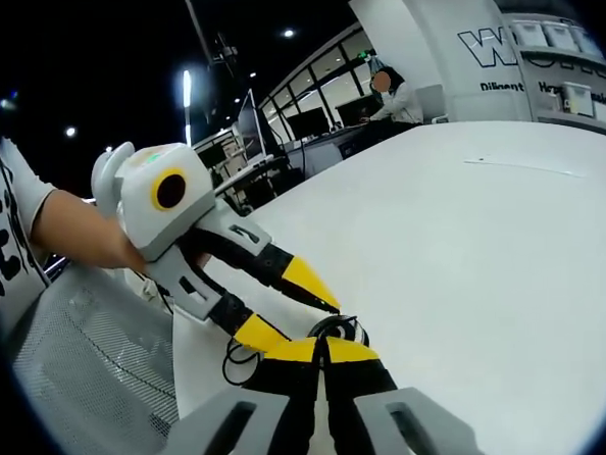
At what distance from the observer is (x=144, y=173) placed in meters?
0.103

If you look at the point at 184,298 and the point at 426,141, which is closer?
the point at 184,298

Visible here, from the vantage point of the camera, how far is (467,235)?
17.2cm

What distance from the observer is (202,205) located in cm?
15.6

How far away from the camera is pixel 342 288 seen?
0.642 ft

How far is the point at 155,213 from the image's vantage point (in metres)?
0.115

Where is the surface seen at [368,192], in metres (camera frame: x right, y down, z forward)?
(0.120, -0.065, 0.381)

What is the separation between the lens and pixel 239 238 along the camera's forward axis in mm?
158

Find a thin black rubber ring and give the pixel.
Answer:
(339, 323)

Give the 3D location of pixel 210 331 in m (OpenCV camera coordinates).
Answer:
(-0.110, 0.120, 0.217)

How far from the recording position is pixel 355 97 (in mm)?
3106

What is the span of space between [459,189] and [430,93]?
2.131 meters

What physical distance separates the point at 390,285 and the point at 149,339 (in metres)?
0.311

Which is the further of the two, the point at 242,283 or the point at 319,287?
the point at 242,283

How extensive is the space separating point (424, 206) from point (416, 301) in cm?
15.9

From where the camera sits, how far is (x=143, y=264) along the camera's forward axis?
0.132 metres

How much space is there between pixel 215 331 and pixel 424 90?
8.072 feet

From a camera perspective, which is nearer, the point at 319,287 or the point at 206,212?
the point at 319,287
